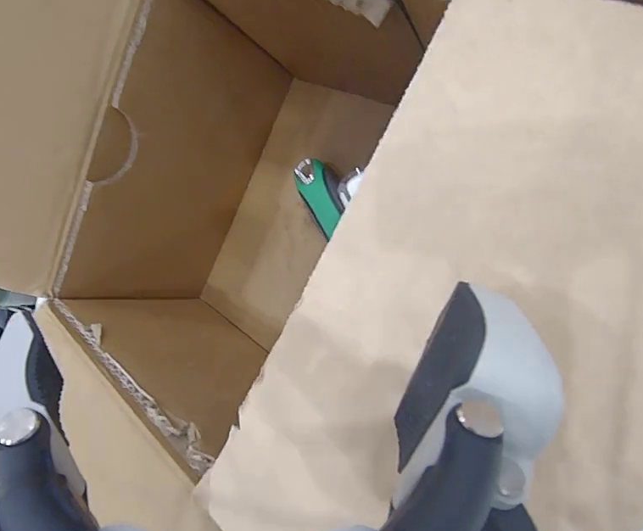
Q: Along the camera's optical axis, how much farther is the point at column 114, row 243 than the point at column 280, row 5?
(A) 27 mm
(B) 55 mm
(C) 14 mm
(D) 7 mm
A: (B) 55 mm
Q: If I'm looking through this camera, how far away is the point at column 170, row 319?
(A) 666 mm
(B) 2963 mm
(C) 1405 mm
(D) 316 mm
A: (D) 316 mm
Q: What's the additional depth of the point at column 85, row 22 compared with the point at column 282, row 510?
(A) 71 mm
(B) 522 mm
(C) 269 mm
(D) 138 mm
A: (A) 71 mm
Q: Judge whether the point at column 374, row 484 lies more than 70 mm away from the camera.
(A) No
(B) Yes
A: (B) Yes
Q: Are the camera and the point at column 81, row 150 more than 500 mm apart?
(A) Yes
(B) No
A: (B) No
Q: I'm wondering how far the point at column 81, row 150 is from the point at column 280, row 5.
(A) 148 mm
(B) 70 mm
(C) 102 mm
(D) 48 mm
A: (A) 148 mm
